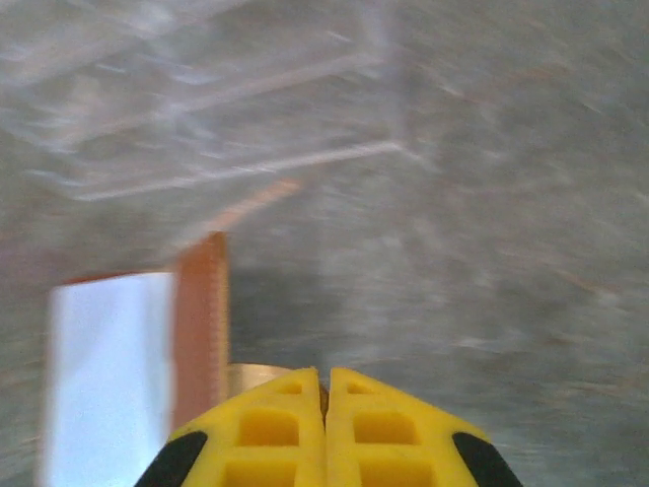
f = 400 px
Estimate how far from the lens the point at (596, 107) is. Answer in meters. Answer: 0.133 meters
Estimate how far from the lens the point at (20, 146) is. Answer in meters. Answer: 0.279 meters
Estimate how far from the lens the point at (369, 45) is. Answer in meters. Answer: 0.175 meters
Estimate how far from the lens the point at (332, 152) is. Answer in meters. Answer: 0.172 meters
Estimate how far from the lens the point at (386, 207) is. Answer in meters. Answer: 0.157 meters
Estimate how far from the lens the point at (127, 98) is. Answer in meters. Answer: 0.238 meters
